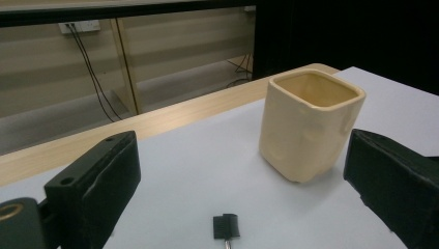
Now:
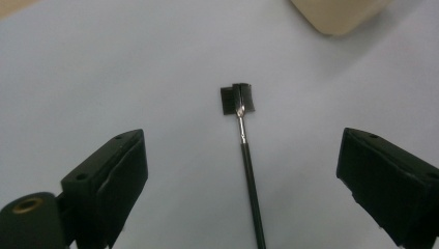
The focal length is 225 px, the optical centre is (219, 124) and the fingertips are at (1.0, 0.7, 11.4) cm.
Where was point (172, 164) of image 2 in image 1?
out of view
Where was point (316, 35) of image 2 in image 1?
[286, 182]
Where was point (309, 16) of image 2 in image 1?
[278, 168]
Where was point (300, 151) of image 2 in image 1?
out of view
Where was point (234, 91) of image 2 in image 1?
[224, 219]
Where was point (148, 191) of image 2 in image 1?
out of view
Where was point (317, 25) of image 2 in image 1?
[285, 174]
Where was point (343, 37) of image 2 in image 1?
[307, 185]
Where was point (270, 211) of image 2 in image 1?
out of view
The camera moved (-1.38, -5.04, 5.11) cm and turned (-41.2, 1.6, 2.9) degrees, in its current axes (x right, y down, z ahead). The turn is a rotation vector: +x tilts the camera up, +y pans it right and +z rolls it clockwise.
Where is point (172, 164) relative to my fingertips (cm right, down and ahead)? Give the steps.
Same point in image 1: out of view, so can't triangulate
Estimated depth: about 17.2 cm
Right of the camera = (x - centre x) * depth / focal length = (172 - 219) * 17.2 / 225 = -3.6 cm
Down from the camera = (y - centre y) * depth / focal length = (164 - 124) * 17.2 / 225 = 3.1 cm
From the fingertips = (right, down, depth) - fingertips = (-3.6, 3.1, 17.2) - (1.0, 0.7, 11.4) = (-4.6, 2.4, 5.8) cm
Between the fingers? no
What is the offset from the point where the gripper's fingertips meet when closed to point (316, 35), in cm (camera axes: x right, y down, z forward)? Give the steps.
Same point in image 1: (286, 182)
Lens distortion: small
Without the rotation = (286, 182) rotated by (41.2, -1.6, -2.9) degrees = (283, 7)
Disparity in x = 283 - 316 = -33 px
Pixels from centre = 283 - 219 = 64 px
Depth = (focal length * move right - pixels from centre * move ahead) / disparity = (225 * (-1.38) - 64 * 5.11) / (-33) = (-310.5 - 327.04) / (-33) = -637.54 / (-33) = 19.3 cm
Right of the camera = (x - centre x) * depth / focal length = (316 - 219) * 19.3 / 225 = 8.3 cm
Down from the camera = (y - centre y) * depth / focal length = (35 - 124) * 19.3 / 225 = -7.6 cm
From the fingertips = (right, down, depth) - fingertips = (8.3, -7.6, 19.3) - (1.0, 0.7, 11.4) = (7.3, -8.3, 7.9) cm
Between the fingers? no
